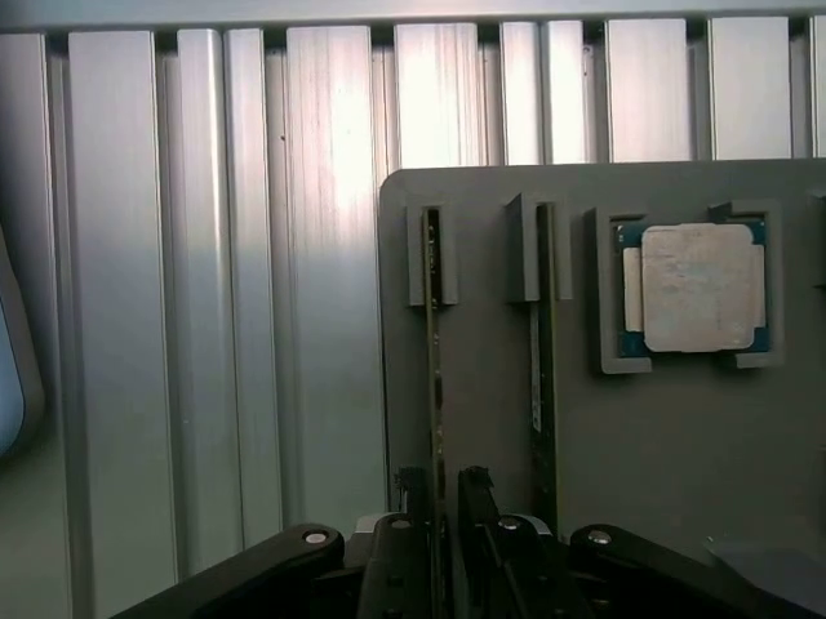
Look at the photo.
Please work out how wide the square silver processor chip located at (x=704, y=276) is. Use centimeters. 4.2 cm
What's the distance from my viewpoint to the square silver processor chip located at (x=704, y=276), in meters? 0.170 m
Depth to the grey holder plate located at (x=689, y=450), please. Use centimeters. 18.4 cm
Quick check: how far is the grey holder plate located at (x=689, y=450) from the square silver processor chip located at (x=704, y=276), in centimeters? 6.4 cm
